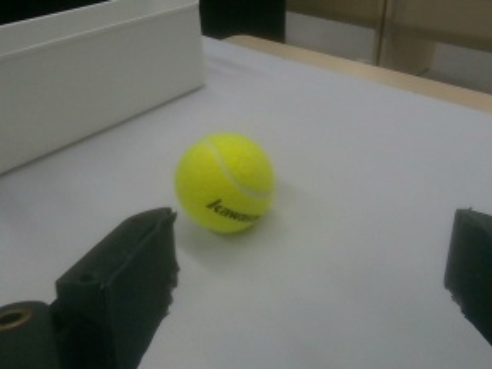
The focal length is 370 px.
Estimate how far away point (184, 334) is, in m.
0.208
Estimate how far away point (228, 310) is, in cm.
21.9
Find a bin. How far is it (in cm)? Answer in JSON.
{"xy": [63, 77], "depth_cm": 32.9}
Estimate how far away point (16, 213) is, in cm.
29.1
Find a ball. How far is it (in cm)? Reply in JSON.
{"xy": [225, 181], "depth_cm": 22.4}
